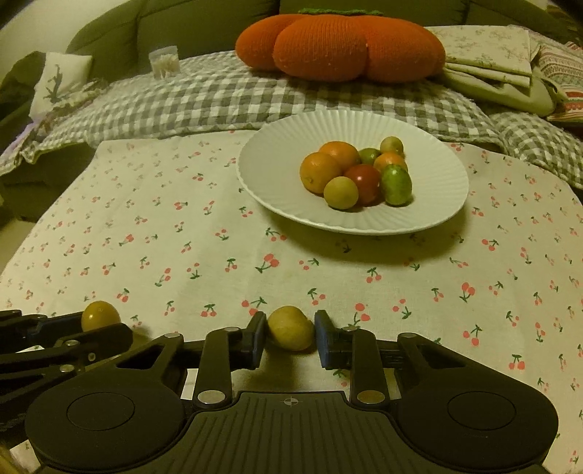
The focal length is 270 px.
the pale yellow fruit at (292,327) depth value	13.0 cm
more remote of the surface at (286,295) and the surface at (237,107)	the surface at (237,107)
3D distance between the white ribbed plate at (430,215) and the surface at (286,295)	11.9 cm
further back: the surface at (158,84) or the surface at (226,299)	the surface at (158,84)
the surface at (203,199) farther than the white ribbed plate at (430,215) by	7.9 cm
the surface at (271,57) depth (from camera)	31.5 cm
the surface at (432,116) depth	30.4 cm
